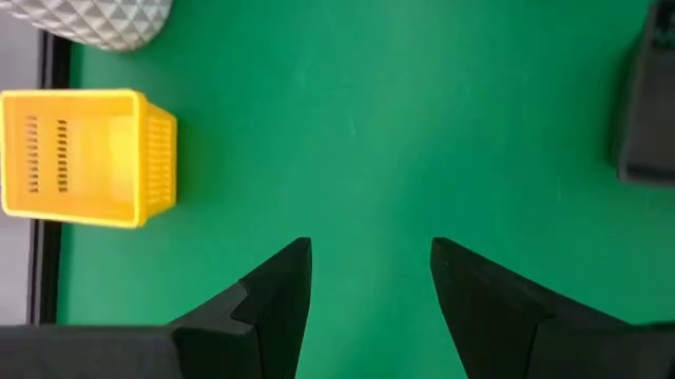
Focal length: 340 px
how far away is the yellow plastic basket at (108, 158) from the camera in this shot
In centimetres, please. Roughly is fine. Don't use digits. thirty-five centimetres
